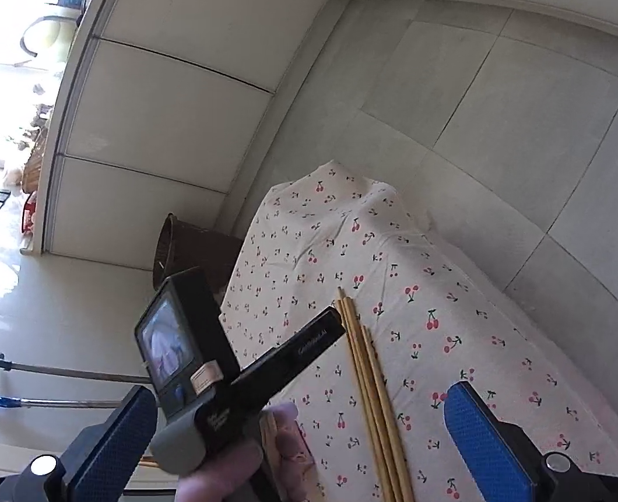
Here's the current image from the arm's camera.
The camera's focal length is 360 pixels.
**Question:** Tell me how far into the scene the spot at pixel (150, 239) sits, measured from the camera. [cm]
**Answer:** 126.8 cm

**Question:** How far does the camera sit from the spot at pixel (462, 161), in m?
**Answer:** 0.594 m

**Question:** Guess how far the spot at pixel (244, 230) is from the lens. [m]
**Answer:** 1.302 m

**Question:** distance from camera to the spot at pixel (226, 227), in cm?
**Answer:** 137.6 cm

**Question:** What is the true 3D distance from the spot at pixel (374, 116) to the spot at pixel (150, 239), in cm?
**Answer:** 91.7 cm

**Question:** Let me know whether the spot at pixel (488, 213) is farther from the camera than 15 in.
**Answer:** yes

